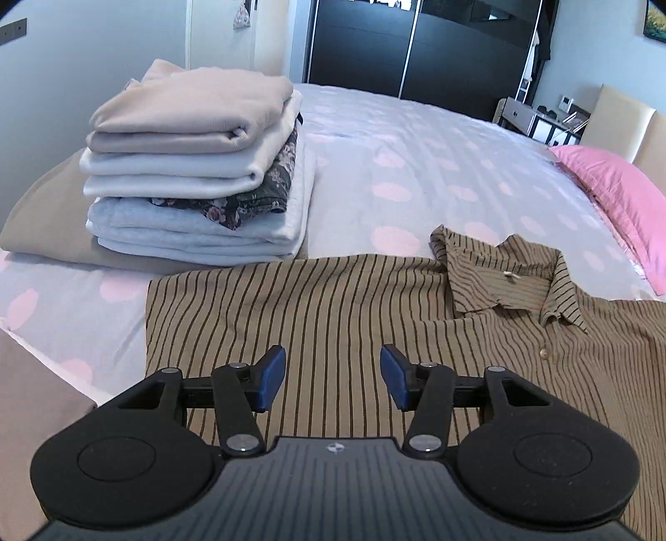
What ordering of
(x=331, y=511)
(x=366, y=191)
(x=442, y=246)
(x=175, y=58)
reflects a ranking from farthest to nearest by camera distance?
(x=175, y=58) > (x=366, y=191) > (x=442, y=246) > (x=331, y=511)

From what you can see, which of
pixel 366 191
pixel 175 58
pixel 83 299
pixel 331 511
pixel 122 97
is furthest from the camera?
pixel 175 58

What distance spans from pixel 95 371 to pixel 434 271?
394mm

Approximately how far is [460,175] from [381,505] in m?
0.72

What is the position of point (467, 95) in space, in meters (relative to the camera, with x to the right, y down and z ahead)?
(0.850, -1.236, 1.742)

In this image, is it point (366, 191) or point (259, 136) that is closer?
point (259, 136)

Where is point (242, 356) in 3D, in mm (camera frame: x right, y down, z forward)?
(-85, 66, 256)

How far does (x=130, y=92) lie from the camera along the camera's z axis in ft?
0.67

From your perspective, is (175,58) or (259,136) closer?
(259,136)

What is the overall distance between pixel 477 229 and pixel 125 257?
52.5cm

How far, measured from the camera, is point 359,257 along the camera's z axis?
33.2 centimetres

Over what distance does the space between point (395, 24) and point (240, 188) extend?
2021 millimetres

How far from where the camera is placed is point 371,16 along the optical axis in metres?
1.46

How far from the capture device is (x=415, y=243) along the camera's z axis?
0.44m

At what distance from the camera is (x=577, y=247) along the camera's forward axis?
0.55m

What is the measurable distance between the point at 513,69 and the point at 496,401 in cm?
236.8

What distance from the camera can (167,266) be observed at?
31.1 centimetres

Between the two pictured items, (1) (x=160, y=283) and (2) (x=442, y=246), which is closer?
(1) (x=160, y=283)

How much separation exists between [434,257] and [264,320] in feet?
0.83

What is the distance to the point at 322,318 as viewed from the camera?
296 millimetres

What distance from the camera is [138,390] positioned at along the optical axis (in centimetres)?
7.5

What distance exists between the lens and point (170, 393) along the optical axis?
2.99 inches

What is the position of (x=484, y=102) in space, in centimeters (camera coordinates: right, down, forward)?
(98.3, -121.0, 174.9)
